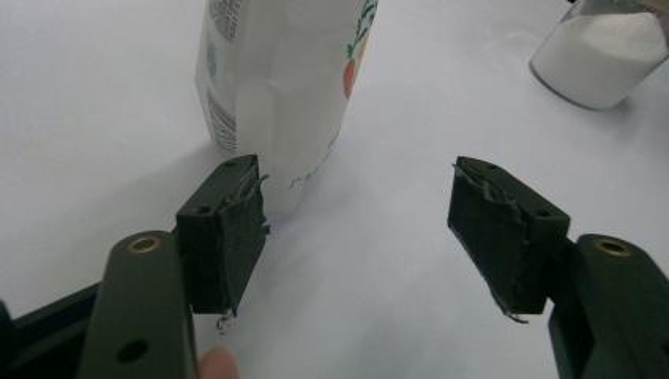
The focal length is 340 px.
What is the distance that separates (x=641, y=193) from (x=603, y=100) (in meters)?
0.092

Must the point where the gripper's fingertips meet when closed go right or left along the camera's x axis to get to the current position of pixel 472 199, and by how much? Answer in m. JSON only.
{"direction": "right", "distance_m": 0.028}

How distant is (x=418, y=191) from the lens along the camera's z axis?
17.0cm

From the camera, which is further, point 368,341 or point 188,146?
point 188,146

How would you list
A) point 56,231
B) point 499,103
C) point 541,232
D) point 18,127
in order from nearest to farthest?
point 541,232 < point 56,231 < point 18,127 < point 499,103

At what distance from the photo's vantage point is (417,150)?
0.622ft

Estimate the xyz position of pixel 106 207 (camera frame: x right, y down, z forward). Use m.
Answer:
(-0.083, 0.007, 0.123)

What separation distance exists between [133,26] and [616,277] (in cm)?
23.8

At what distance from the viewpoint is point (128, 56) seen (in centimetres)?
17.7

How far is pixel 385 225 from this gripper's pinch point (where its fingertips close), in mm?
44

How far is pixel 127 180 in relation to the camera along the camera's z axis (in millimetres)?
132

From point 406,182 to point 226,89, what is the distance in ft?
0.351

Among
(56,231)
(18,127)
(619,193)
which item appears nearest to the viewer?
(56,231)

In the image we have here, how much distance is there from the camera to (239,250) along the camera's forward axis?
8.3 cm

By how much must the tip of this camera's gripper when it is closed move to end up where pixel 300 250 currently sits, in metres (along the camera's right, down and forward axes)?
(-0.023, 0.022, 0.021)

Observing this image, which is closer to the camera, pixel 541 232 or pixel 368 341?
pixel 541 232

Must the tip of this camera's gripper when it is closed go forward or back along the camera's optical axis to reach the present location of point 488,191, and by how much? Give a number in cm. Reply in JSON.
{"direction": "back", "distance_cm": 2.2}

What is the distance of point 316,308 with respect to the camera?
4.72 inches

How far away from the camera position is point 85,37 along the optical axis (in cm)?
17.7

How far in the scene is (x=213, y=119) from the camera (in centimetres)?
10.6

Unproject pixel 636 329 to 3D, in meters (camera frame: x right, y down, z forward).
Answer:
(0.045, 0.021, 0.051)

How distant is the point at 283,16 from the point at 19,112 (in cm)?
12.8

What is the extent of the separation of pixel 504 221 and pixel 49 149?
0.161 m

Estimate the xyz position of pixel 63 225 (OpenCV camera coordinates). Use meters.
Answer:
(-0.092, 0.012, 0.116)

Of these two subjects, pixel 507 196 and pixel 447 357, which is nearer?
pixel 507 196

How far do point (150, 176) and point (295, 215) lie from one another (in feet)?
0.197

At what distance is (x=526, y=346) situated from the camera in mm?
132
